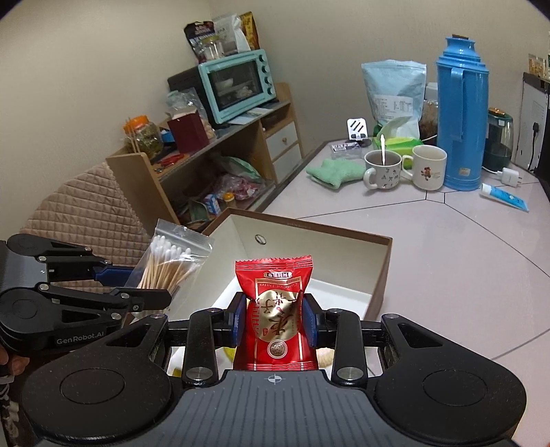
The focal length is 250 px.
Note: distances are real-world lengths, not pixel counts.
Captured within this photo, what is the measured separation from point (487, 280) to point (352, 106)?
3.544 ft

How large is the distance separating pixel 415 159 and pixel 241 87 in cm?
95.0

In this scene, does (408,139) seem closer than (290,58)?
Yes

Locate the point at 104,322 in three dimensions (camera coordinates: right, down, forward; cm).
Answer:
(-10.3, 5.1, 12.6)

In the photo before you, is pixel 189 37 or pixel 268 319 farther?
pixel 189 37

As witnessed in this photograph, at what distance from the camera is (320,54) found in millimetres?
994

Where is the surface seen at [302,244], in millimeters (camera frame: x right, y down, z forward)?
(39, 7, 353)

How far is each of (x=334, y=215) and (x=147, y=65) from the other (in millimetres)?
1124

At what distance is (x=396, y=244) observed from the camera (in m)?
0.412

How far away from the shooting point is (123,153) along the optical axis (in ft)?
3.015

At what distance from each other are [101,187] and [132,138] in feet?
0.851

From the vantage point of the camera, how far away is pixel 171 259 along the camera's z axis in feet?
0.680

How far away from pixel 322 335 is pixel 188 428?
0.064m

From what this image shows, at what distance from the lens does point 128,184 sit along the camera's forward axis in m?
0.846

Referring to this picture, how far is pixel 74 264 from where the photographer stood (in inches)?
6.29

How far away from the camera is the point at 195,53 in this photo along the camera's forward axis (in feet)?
3.555

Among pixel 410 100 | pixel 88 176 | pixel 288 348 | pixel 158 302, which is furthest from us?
pixel 88 176

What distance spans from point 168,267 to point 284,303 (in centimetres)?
11.9

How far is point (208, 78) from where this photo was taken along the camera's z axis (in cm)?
89.8

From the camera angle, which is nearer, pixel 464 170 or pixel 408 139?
pixel 464 170

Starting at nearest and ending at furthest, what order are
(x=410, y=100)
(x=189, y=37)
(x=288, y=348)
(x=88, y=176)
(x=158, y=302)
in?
(x=288, y=348)
(x=158, y=302)
(x=410, y=100)
(x=88, y=176)
(x=189, y=37)

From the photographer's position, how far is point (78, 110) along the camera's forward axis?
717mm

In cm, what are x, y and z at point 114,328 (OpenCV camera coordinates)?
(-10.1, 5.7, 13.3)
